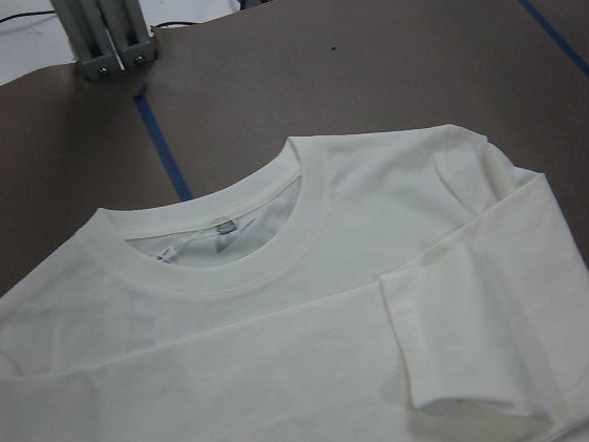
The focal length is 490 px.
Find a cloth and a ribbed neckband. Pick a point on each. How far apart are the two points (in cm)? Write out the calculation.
Cloth: pixel (373, 325), depth ≈ 35.8 cm
Ribbed neckband: pixel (105, 233), depth ≈ 37.6 cm
Difference across the image ≈ 21.4 cm
Depth difference = 37.6 - 35.8 = 1.8 cm
Distance = √(difference across the image² + depth difference²) = √(21.4² + 1.8²) = 21.5 cm
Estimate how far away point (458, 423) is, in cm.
32.9
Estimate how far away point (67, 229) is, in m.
0.379
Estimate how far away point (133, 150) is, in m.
0.410
